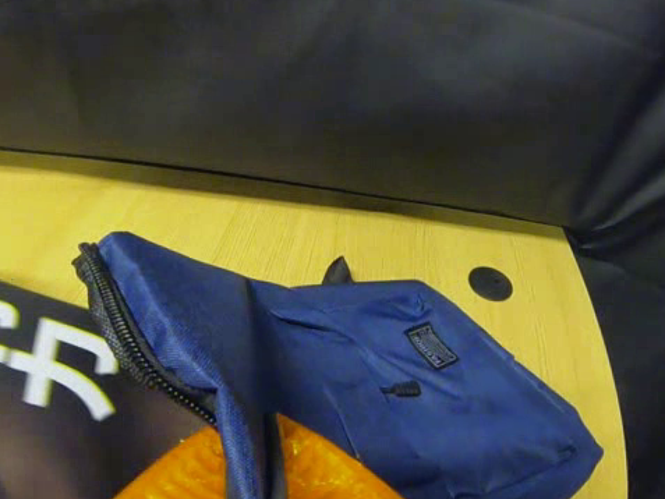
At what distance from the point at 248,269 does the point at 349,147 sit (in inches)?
7.63

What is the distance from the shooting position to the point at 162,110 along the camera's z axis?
1.574 feet

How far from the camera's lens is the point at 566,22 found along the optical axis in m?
0.333

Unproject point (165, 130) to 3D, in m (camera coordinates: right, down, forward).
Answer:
(-0.202, -0.167, 0.505)

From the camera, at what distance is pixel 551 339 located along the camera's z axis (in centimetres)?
45.0

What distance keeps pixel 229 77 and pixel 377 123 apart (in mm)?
169

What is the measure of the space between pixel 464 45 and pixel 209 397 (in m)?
0.405

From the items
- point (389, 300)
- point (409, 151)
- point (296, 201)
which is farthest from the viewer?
point (296, 201)

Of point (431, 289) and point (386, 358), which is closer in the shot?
point (386, 358)

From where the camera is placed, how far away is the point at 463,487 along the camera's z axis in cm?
28.3

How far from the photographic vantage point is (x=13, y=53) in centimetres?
39.9

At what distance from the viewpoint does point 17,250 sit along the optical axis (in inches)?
18.05

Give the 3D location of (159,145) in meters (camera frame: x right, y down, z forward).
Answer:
(-0.216, -0.151, 0.525)

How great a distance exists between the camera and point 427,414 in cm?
33.8

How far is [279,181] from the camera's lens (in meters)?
0.616

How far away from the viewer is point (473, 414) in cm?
33.8

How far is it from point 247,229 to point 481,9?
1.270 ft

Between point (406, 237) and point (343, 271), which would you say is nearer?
point (343, 271)

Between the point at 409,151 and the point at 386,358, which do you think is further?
the point at 409,151

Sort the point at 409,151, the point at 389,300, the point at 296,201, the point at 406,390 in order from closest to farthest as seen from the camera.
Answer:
the point at 406,390 → the point at 389,300 → the point at 409,151 → the point at 296,201

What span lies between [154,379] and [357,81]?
0.391 metres

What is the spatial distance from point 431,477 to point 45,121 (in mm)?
644

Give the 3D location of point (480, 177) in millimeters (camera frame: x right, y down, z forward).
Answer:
(179, -95, 511)
